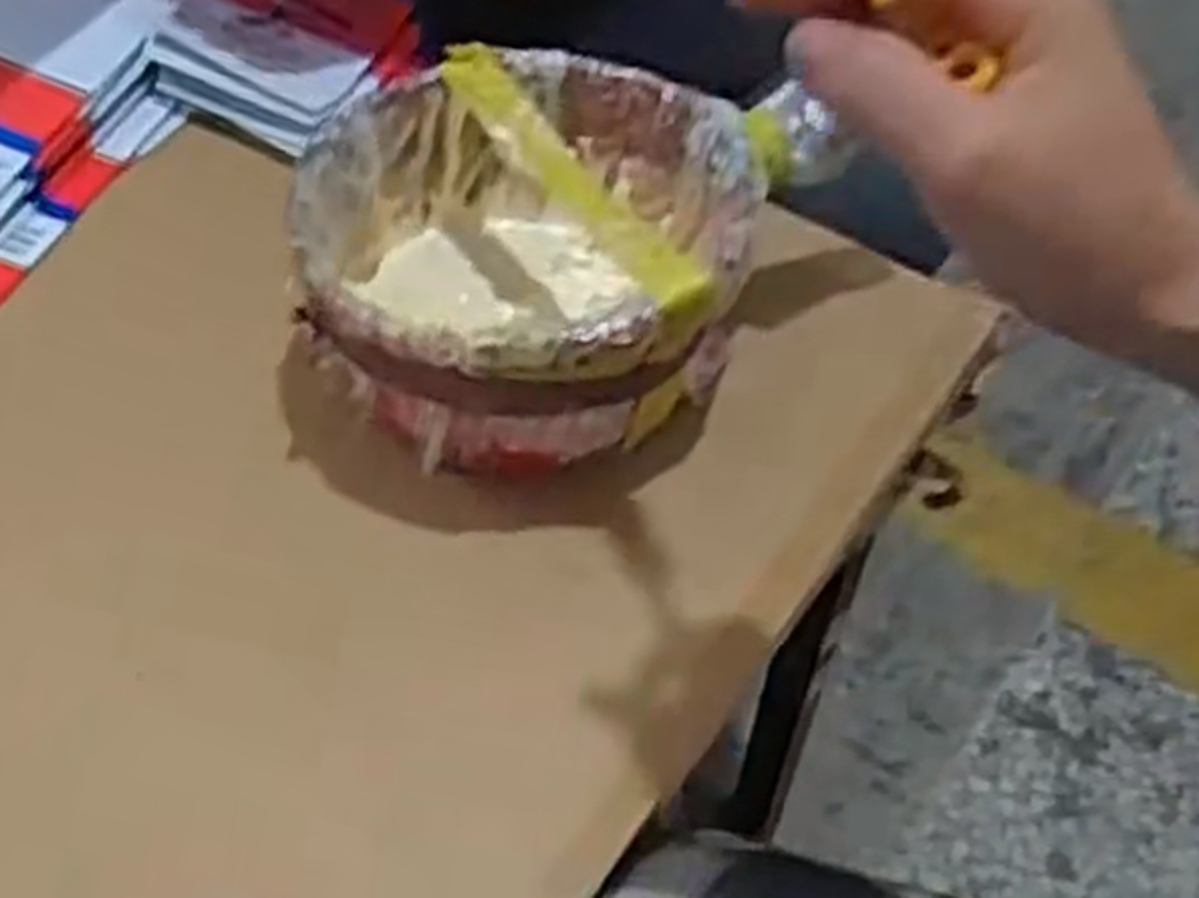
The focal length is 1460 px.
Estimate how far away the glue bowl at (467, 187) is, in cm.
63.7
